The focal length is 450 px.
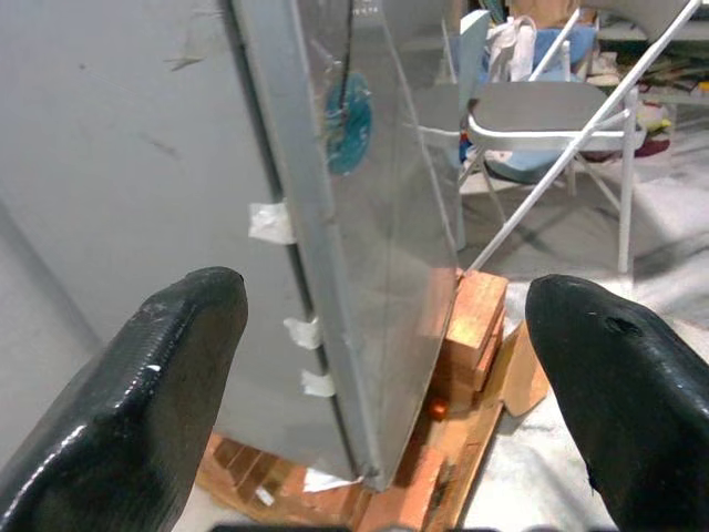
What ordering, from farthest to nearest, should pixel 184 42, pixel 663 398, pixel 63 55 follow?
pixel 63 55
pixel 184 42
pixel 663 398

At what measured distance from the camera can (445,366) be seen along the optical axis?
2.873ft

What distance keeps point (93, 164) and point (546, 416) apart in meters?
0.884

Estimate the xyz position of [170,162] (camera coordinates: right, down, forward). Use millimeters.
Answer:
(-143, -77, 342)

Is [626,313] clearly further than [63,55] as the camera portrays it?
No

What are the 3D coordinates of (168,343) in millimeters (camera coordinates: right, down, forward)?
(-28, 11, 66)

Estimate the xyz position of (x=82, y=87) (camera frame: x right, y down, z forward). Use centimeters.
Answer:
(-20.5, -13.1, 33.3)

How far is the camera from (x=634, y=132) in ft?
3.105

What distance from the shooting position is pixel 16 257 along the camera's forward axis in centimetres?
60.2

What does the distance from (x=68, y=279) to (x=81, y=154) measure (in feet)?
0.844

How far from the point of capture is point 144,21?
0.271 m

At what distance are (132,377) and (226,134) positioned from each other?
0.881 feet

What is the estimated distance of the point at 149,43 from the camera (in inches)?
11.04

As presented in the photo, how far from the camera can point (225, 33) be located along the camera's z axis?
258 mm

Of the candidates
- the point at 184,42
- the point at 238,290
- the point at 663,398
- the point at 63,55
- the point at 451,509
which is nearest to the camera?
the point at 663,398

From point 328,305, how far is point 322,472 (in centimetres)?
35.6

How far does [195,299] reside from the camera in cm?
7.6

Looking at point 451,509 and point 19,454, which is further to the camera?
point 451,509

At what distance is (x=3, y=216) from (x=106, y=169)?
0.256 meters

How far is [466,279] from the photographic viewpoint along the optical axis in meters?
0.938

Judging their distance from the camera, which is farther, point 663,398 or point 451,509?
point 451,509

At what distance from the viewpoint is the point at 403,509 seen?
2.398ft
